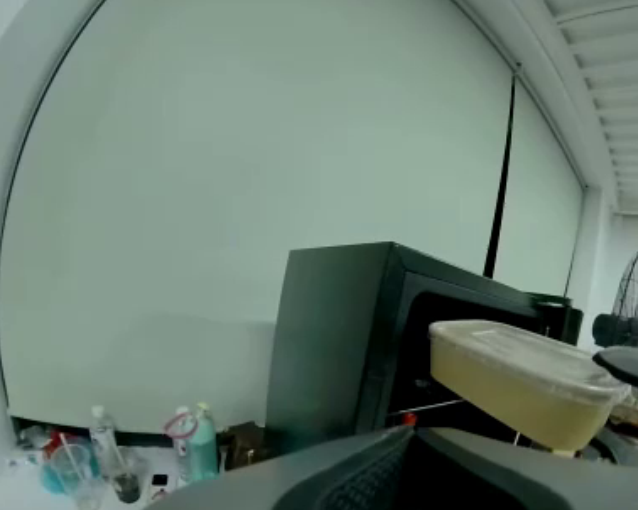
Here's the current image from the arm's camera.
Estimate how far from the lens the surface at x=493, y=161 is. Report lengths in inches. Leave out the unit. 43.5
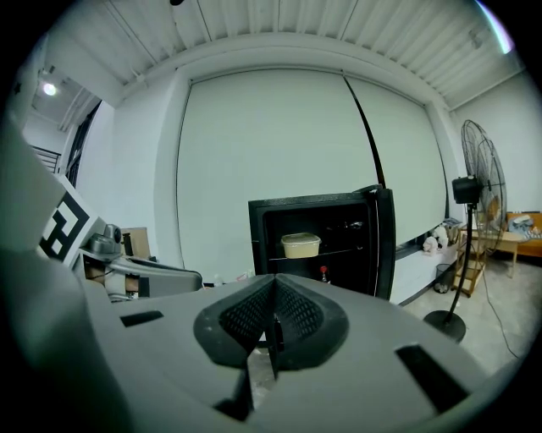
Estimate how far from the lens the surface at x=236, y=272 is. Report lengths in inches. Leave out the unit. 35.4
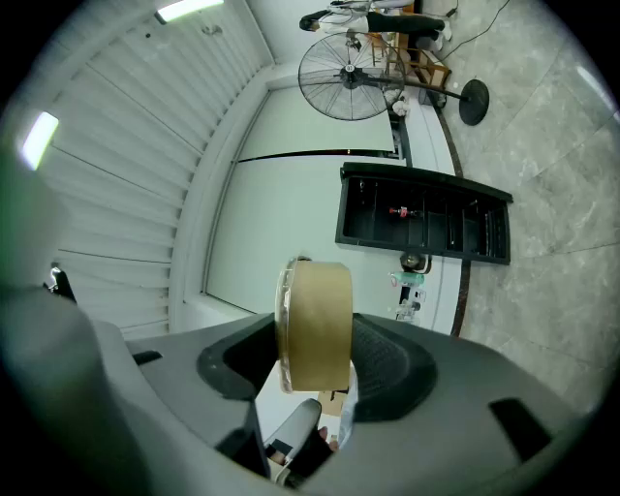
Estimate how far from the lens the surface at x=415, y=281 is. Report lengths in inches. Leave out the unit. 38.6
